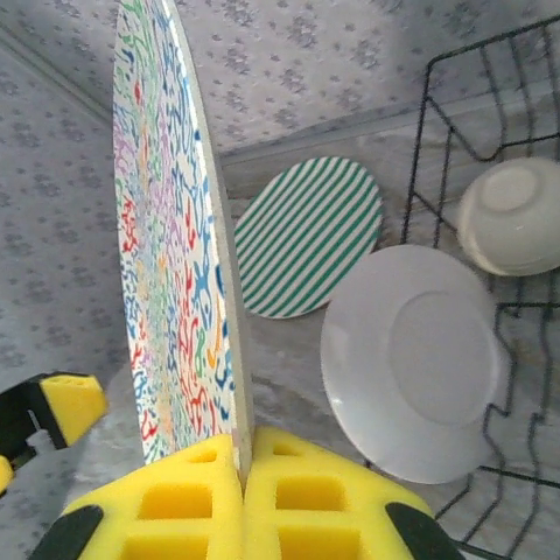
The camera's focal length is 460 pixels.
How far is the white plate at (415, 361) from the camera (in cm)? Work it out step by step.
Actual span ≈ 19.4 cm
Edge pixels: (414, 246), (414, 481)
Span in the image = 481 − 246 = 235 px
Depth = focal length × actual span ÷ span in the image = 460 × 19.4 ÷ 235 = 38.0 cm
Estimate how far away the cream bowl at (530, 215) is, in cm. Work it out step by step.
Actual span ≈ 10.4 cm
Edge pixels: (529, 158), (529, 274)
Span in the image = 274 − 158 = 116 px
Depth = focal length × actual span ÷ span in the image = 460 × 10.4 ÷ 116 = 41.2 cm
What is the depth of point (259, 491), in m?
0.066
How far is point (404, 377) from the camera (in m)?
0.360
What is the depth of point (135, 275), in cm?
27.2
